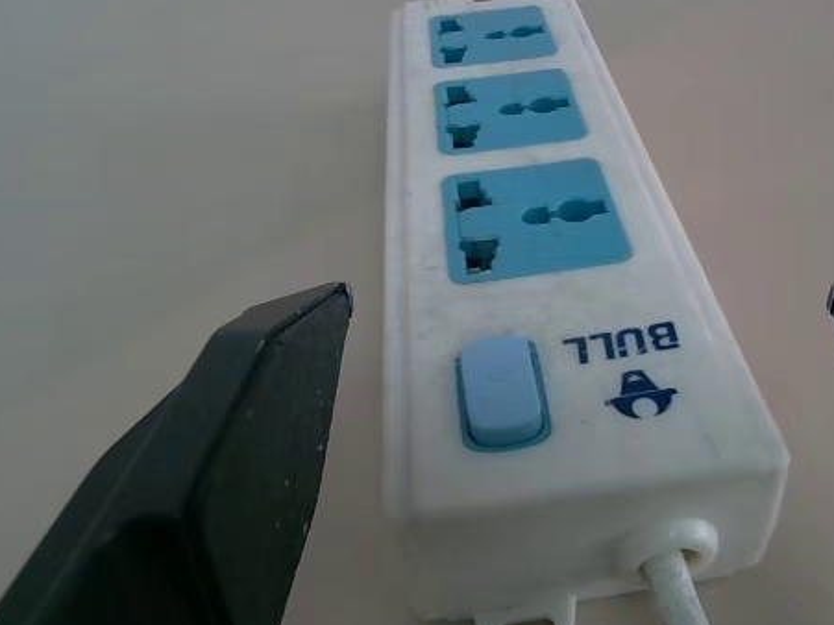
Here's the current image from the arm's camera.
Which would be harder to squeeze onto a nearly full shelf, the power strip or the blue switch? The power strip.
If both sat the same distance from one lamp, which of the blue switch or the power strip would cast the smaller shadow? The blue switch.
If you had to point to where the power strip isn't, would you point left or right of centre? Left.
